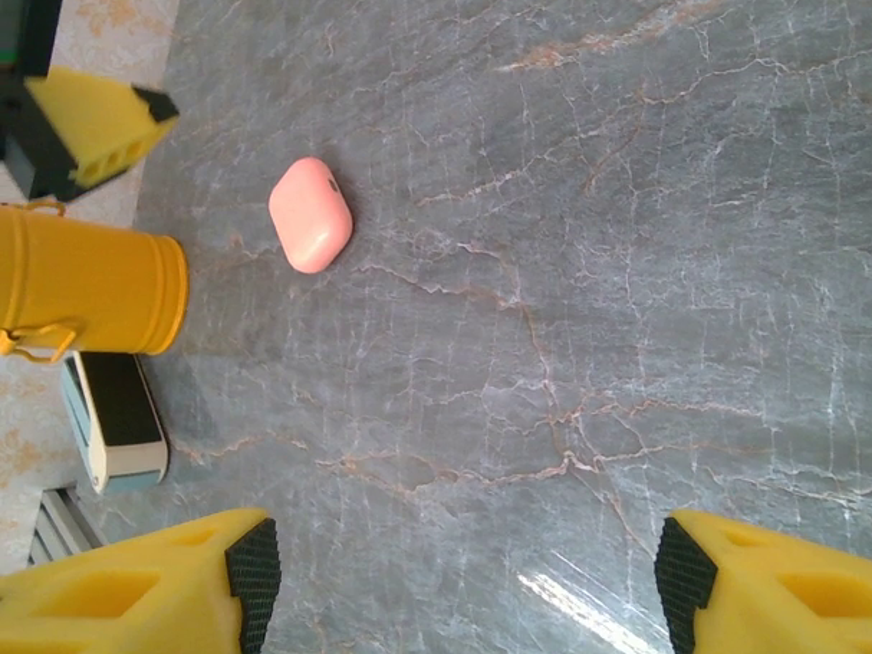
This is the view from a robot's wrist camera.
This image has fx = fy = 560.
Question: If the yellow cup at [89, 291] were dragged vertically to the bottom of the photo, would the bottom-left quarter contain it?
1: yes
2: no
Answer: 1

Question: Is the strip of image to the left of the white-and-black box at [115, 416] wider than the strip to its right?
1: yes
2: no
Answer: 2

